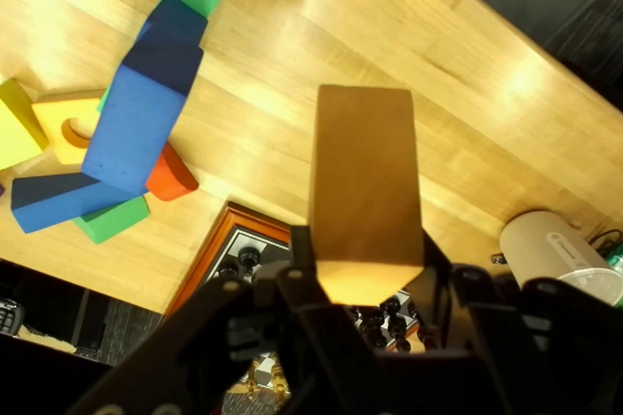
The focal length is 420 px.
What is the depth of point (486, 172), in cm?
52.3
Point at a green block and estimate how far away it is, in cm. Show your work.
Pixel: (106, 222)
Edges: (84, 232), (148, 210)
Size in pixels = √((148 - 84)² + (232 - 210)²) = 68 px
Physical size ≈ 7.9 cm
Distance = focal length × physical size / size in pixels = 420 × 7.9 / 68 = 48.8 cm
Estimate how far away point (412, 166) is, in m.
0.16
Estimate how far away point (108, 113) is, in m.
0.22
